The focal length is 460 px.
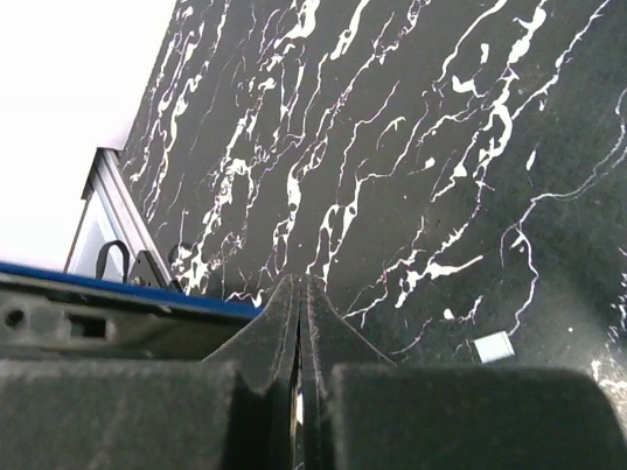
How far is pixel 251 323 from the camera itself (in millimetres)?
102

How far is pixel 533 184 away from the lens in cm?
23.5

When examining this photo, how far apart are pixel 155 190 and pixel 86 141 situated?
7.45 inches

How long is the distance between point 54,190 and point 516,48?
0.65m

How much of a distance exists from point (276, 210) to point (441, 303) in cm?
16.4

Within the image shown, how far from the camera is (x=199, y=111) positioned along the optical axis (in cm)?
47.5

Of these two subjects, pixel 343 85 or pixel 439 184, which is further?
pixel 343 85

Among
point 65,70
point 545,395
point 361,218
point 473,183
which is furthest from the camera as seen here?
point 65,70

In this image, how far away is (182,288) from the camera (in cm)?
47.8

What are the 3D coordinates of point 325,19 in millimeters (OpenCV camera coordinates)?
(9, -167, 349)

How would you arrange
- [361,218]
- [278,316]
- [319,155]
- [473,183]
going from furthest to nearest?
[319,155] → [361,218] → [473,183] → [278,316]

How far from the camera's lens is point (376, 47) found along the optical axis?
0.31 metres

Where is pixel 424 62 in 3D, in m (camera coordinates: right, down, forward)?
(0.069, -0.108, 0.284)

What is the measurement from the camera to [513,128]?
0.24m

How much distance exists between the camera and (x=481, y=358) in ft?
0.82

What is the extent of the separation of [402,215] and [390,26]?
0.13 meters

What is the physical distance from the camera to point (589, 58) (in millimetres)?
219

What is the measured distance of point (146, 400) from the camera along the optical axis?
0.106 ft

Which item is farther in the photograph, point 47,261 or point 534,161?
point 47,261

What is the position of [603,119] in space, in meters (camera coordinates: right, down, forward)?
(0.136, -0.054, 0.214)

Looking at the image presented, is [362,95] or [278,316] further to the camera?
[362,95]

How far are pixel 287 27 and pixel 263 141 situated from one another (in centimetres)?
9.8

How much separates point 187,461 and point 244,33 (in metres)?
0.45
